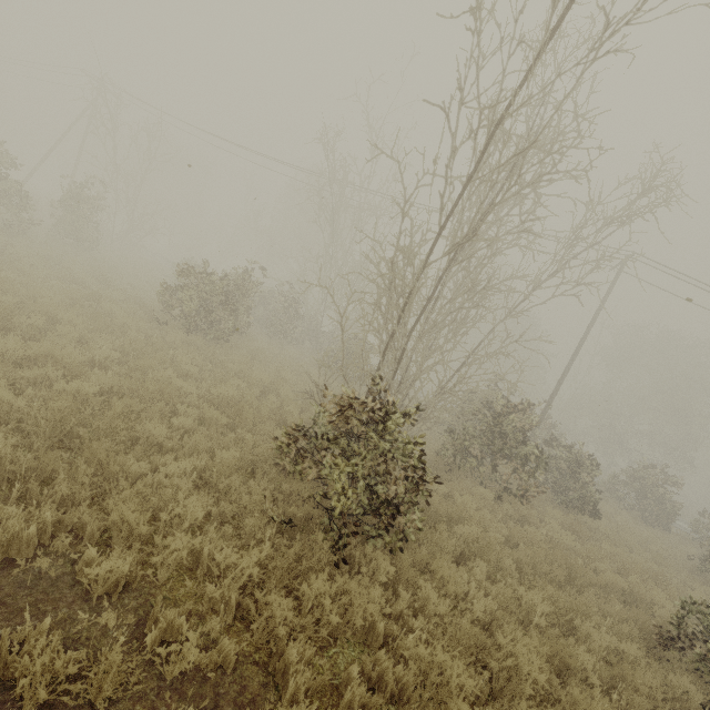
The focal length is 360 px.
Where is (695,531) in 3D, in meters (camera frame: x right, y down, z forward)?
(18.36, 9.56, 19.17)

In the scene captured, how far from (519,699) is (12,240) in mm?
21636

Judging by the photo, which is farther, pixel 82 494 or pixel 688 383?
pixel 688 383

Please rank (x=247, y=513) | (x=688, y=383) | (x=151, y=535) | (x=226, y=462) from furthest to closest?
(x=688, y=383) → (x=226, y=462) → (x=247, y=513) → (x=151, y=535)

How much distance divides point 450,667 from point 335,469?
254 centimetres

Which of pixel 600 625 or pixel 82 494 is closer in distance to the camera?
pixel 82 494

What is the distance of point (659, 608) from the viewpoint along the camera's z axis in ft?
27.3

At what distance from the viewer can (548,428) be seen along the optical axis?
2111 cm

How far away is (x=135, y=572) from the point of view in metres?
3.65

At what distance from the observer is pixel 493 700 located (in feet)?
14.1

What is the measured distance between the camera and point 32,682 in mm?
2422

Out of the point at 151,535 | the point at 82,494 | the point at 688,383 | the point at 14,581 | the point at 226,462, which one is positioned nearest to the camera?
the point at 14,581

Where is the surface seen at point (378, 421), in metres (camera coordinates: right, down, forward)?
(0.37, 1.03, 5.52)

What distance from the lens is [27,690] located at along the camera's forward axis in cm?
241

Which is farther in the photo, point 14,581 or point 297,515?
point 297,515

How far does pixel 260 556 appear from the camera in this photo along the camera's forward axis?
4.01 m

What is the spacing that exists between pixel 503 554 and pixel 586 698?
9.07 feet

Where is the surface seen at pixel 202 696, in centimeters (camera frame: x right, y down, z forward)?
(-130, 290, 302)

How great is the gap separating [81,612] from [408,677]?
3.24 metres

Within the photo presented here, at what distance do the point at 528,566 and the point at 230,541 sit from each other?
6.57m

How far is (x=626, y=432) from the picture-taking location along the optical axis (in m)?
34.5
